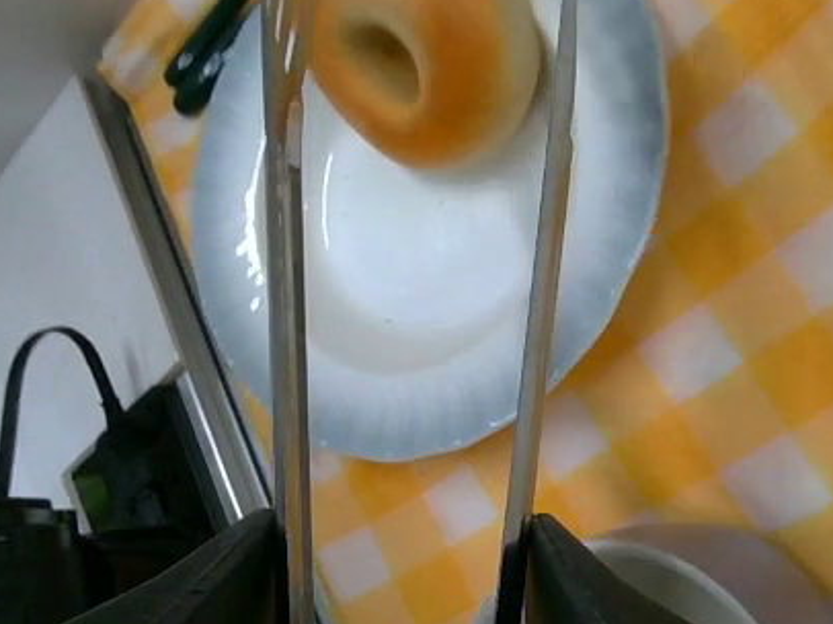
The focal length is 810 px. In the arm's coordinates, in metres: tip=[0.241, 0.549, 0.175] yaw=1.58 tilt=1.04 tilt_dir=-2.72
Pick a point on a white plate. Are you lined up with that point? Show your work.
White plate: pixel (417, 255)
Where the gripper would land if lowered vertically: (668, 496)
Gap right in the picture ~ -0.093 m
Gap up in the picture ~ 0.092 m
Picture right, in the arm's axes = (cos(yaw), sin(yaw)) = (cos(1.58), sin(1.58)) = (-0.009, 1.000)
Picture up, in the arm's axes = (-sin(yaw), cos(yaw)) = (-1.000, -0.009)
Move = gap right * picture right + gap up * picture up = -0.093 * (-0.009, 1.000) + 0.092 * (-1.000, -0.009) = (-0.091, -0.094) m
Target = tip + move = (0.241, 0.549) + (-0.091, -0.094) = (0.150, 0.455) m
Distance to move = sqrt((-0.091)**2 + (-0.094)**2) = 0.131 m
Lined up (within 0.02 m)? 0.131 >= 0.02, so no
